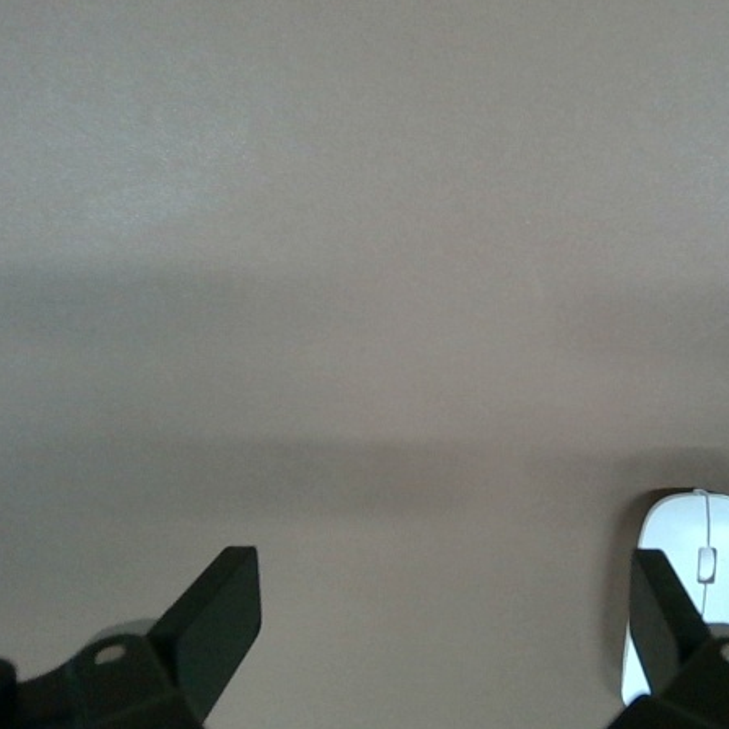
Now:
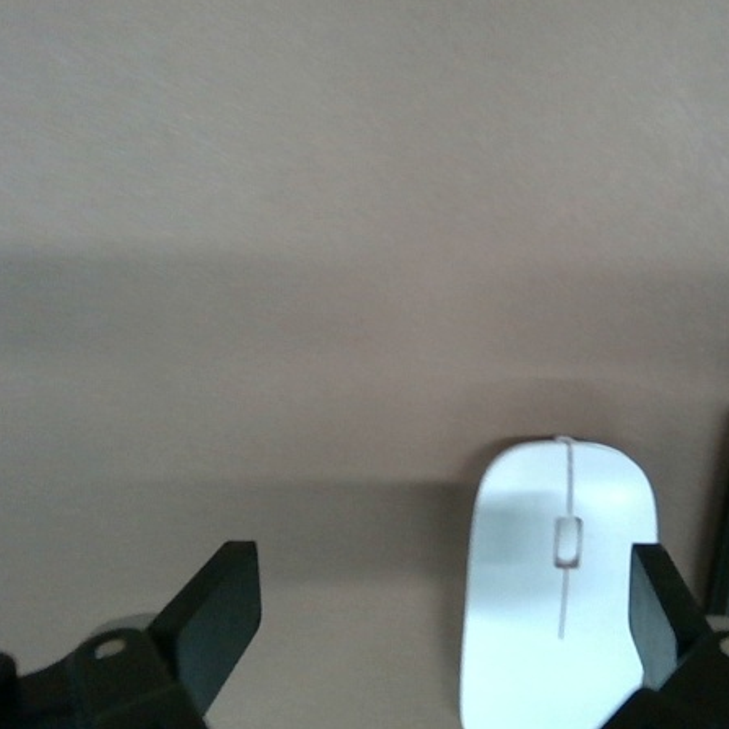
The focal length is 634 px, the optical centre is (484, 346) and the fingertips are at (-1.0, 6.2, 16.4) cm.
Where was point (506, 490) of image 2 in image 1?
[663, 527]
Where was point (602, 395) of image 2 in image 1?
[726, 460]
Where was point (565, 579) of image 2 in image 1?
[704, 591]
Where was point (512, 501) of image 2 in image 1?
[668, 535]
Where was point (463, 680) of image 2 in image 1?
[625, 674]
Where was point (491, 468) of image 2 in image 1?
[652, 512]
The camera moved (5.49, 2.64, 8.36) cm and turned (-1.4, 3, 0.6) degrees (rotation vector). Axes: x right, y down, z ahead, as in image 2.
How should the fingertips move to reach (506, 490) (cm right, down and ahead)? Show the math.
In image 1: (663, 527)
Lens distortion: small
With the camera's turn undone = (663, 527) rotated by (1.4, -3, -0.6) degrees = (628, 506)
Parallax in x = 628 - 506 = 122 px
Pixels from centre = 628 - 484 = 144 px
Depth = (focal length * move right - pixels from centre * move ahead) / parallax = (634 * 5.49 - 144 * 8.36) / 122 = (3480.66 - 1203.84) / 122 = 2276.82 / 122 = 18.7 cm
Right of the camera = (x - centre x) * depth / focal length = (506 - 484) * 18.7 / 634 = 0.6 cm
Down from the camera = (y - centre y) * depth / focal length = (490 - 346) * 18.7 / 634 = 4.2 cm
From the fingertips = (right, down, depth) - fingertips = (0.6, 4.2, 18.7) - (-1.0, 6.2, 16.4) = (1.6, -2.0, 2.3) cm
Between the fingers? no
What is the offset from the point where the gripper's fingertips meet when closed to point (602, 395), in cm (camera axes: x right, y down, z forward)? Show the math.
In image 1: (726, 460)
Lens distortion: small
With the camera's turn undone = (726, 460) rotated by (1.4, -3, -0.6) degrees = (689, 440)
Parallax in x = 689 - 602 = 87 px
Pixels from centre = 689 - 484 = 205 px
Depth = (focal length * move right - pixels from centre * move ahead) / parallax = (634 * 5.49 - 205 * 8.36) / 87 = (3480.66 - 1713.8) / 87 = 1766.86 / 87 = 20.3 cm
Right of the camera = (x - centre x) * depth / focal length = (602 - 484) * 20.3 / 634 = 3.8 cm
Down from the camera = (y - centre y) * depth / focal length = (395 - 346) * 20.3 / 634 = 1.6 cm
From the fingertips = (right, down, depth) - fingertips = (3.8, 1.6, 20.3) - (-1.0, 6.2, 16.4) = (4.8, -4.6, 3.9) cm
Between the fingers? no
